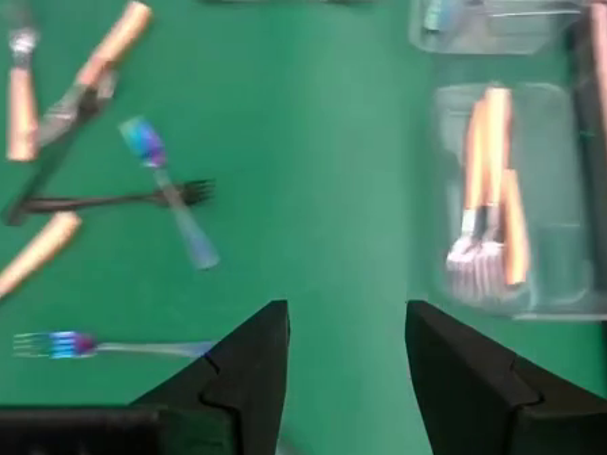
my fingertips and the iridescent fork at (41, 344): how far apart in inches? Round it.
~18 inches.
Side offset from my fingertips to the dark fork at (194, 190) in inches? Round it.
5 inches left.
Along the gripper's forward direction, how far do the fingertips have left to the dark fork at (194, 190) in inches? Round it.
~14 inches.
